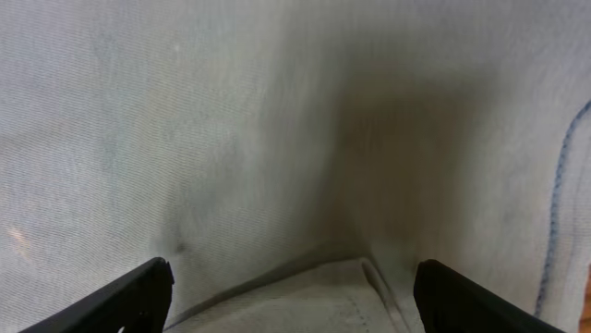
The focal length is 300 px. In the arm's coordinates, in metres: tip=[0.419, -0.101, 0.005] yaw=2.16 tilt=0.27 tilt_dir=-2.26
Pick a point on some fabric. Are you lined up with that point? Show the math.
Fabric: at (243, 138)
Where the gripper would land: (295, 256)
Gap right in the image ≈ -0.019 m
Gap up in the image ≈ 0.042 m
Image right, in the arm's axes = (cos(yaw), sin(yaw)) = (cos(2.16), sin(2.16)) = (-0.556, 0.831)
Image up, in the arm's axes = (-sin(yaw), cos(yaw)) = (-0.831, -0.556)
Move = gap right * image right + gap up * image up = -0.019 * (-0.556, 0.831) + 0.042 * (-0.831, -0.556) = (-0.024, -0.039) m
Target = tip + move = (0.419, -0.101) + (-0.024, -0.039) = (0.395, -0.140) m
Length of the move = sqrt((-0.024)^2 + (-0.039)^2) = 0.046 m
Lined up (within 0.02 m)? 0.046 >= 0.02, so no
